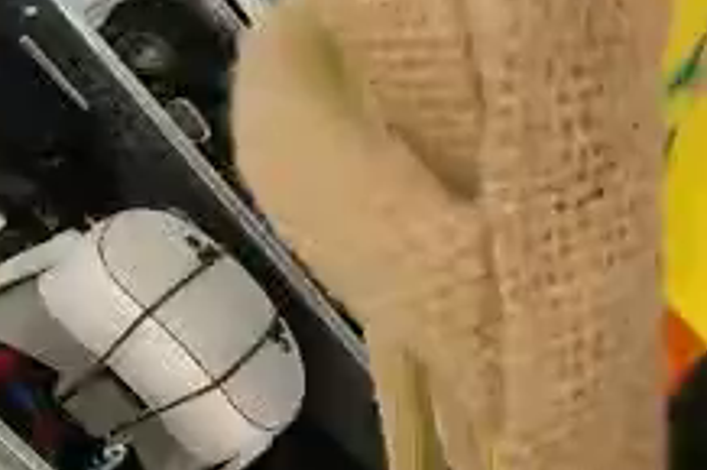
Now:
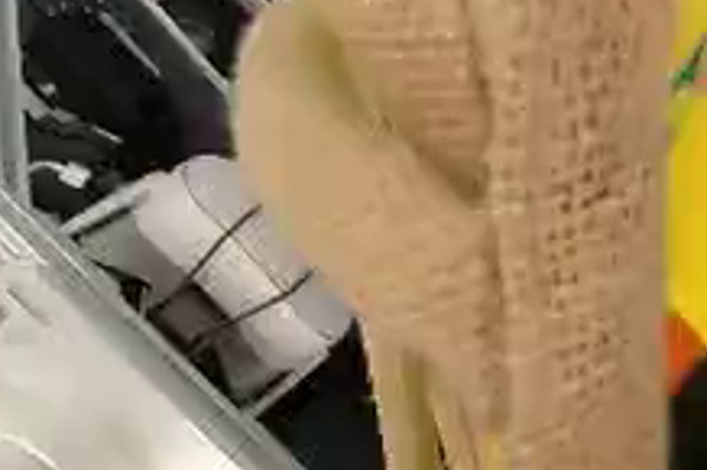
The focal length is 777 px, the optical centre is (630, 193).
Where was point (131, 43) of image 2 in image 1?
[54, 71]
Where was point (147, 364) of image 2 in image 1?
out of view
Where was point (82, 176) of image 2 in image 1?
out of view
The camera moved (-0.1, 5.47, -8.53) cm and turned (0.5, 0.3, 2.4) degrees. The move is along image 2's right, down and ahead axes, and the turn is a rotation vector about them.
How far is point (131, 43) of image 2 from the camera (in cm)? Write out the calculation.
Same point in image 1: (54, 71)
Lens distortion: small
Corrected for the turn = (54, 71) rotated by (-0.5, -0.3, -2.4) degrees = (44, 102)
Parallax in x = 44 − 131 = -87 px
Pixels from centre = 44 − 630 = -586 px
Depth = (focal length × move right − pixels from centre × move ahead) ÷ parallax = (777 × (-0.1) − (-586) × (-8.53)) ÷ (-87) = (-77.7 − 4998.58) ÷ (-87) = -5076.28 ÷ (-87) = 58.3 cm
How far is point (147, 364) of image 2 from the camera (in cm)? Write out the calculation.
Same point in image 1: out of view, so can't triangulate
Depth ≈ 41.4 cm
